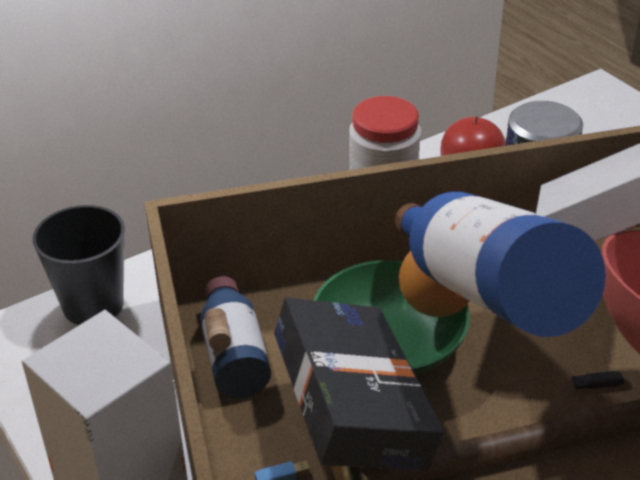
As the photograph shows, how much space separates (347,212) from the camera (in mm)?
1019

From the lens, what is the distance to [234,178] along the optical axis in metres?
1.392

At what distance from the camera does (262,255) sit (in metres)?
1.028

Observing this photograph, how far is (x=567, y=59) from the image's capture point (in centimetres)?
261.5

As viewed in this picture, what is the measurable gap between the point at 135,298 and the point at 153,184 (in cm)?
30.3

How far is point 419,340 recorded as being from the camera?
3.244 feet

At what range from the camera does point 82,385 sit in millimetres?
706

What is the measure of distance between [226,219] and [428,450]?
0.307m

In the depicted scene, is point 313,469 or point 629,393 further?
point 629,393

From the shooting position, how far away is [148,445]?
2.447ft

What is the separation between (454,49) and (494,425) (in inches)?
28.07

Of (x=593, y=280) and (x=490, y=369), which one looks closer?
(x=593, y=280)

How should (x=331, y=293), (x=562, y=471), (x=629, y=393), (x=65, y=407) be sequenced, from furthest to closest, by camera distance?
(x=331, y=293)
(x=629, y=393)
(x=562, y=471)
(x=65, y=407)

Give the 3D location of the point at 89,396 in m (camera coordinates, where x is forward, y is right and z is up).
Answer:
(0.699, -0.149, -0.101)

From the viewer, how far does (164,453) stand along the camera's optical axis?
2.507 feet

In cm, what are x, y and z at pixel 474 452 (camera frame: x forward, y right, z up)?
(86.4, 12.3, -16.9)

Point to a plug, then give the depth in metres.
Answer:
(598,380), 0.941 metres

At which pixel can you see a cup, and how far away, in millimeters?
(85, 277), 968 millimeters

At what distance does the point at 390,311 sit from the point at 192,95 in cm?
41.7
